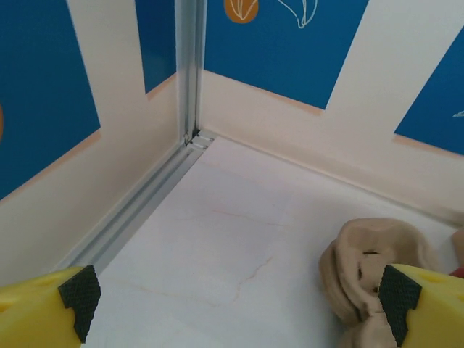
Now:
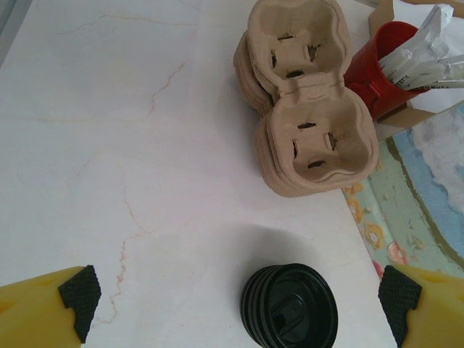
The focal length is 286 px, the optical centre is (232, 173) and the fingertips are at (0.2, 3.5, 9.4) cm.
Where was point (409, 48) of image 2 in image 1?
out of view
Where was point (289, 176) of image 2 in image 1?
out of view
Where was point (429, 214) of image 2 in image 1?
out of view
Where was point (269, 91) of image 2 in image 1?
[356, 305]
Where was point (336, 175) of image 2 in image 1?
out of view
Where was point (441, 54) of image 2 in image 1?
out of view
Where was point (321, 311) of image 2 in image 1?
out of view
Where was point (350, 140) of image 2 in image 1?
out of view
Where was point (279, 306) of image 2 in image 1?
out of view
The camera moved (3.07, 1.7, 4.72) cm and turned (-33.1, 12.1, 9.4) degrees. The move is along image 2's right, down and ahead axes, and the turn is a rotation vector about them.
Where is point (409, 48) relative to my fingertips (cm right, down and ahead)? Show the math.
In image 1: out of view, so can't triangulate
Depth by eye ~ 24.6 cm
Right of the camera ~ 15.5 cm
Down from the camera ~ -10.9 cm
Offset = (right, down, depth) - fingertips = (15.5, -10.9, 24.6) - (0.2, 3.5, 9.4) = (15.3, -14.4, 15.2) cm
Between the fingers? no
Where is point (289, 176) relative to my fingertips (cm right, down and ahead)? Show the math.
In image 1: out of view, so can't triangulate
Depth by eye ~ 28.1 cm
Right of the camera = (x - centre x) * depth / focal length = (289 - 232) * 28.1 / 286 = 5.6 cm
Down from the camera = (y - centre y) * depth / focal length = (176 - 173) * 28.1 / 286 = 0.3 cm
Offset = (right, down, depth) - fingertips = (5.6, 0.3, 28.1) - (0.2, 3.5, 9.4) = (5.4, -3.2, 18.7) cm
Between the fingers? no
